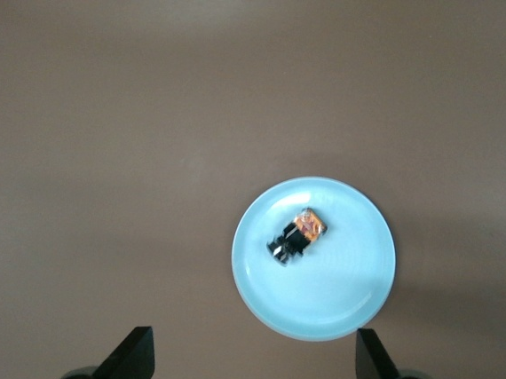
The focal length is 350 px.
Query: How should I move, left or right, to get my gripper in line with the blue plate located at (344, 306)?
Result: Right.
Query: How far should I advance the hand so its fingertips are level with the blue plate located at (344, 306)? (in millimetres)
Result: 228 millimetres.
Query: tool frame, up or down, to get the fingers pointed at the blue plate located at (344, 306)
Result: Down.
